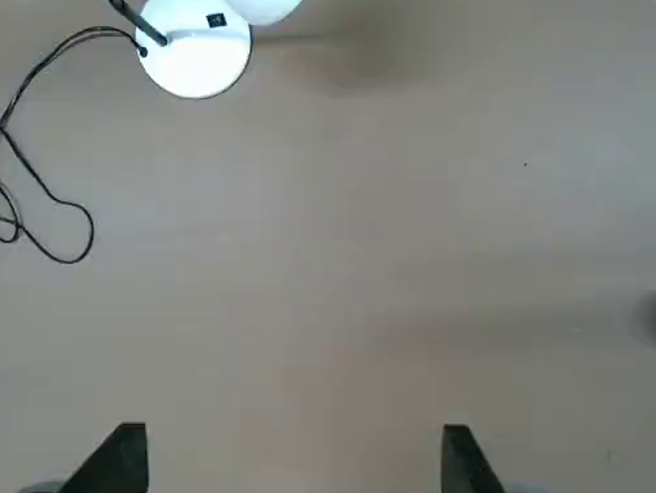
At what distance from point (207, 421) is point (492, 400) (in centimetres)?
37.3

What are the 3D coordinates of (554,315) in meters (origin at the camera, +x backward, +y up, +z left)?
(-0.647, -0.089, -0.291)

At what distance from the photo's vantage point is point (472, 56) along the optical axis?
2.072 feet

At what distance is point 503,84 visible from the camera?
2.078 ft

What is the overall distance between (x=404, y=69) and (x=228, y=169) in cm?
25.0

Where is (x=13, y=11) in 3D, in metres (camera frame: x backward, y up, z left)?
(-0.628, 0.289, 0.386)

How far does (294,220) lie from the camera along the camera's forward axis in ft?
2.10

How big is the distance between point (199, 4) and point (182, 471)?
1.925 feet

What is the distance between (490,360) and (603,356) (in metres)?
0.15

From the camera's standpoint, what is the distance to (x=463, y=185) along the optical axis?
2.097 feet

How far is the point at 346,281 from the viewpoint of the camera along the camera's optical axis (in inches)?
25.39

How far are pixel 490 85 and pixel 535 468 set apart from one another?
49.8 cm

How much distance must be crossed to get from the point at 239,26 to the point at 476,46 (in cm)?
28.8

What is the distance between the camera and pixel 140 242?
643 mm

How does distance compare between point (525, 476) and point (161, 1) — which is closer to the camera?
point (161, 1)

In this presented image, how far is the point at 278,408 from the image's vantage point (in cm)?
65.2

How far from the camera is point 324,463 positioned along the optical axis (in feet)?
2.15

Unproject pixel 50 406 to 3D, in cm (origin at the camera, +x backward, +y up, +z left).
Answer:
(-65.2, -21.0, 36.6)

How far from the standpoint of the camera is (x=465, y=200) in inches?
25.19
